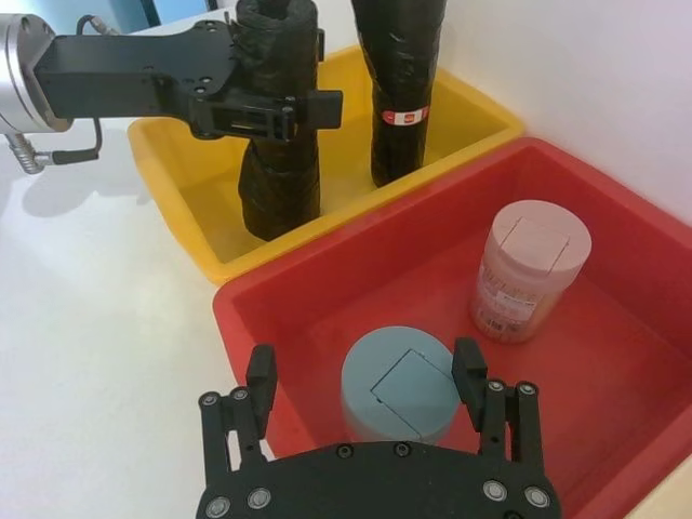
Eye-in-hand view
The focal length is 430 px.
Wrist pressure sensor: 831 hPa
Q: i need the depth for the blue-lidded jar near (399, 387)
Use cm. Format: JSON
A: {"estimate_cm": 16.5}
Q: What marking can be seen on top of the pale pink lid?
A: Thin lines outlining a rectangular shape
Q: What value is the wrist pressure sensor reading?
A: The wrist pressure sensor reads 831 hPa.
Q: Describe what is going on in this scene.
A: A black two-fingered gripper is positioned over a red bin holding a container with a blue lid and another with a pale pink lid. Behind it, a second robot gripper is at a black-wrapped cylindrical object in a yellow bin, with another black-wrapped object beside it. The bins sit on a white surface next to a pale wall.
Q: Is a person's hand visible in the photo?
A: No
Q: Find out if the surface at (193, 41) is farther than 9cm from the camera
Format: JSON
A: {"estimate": true}
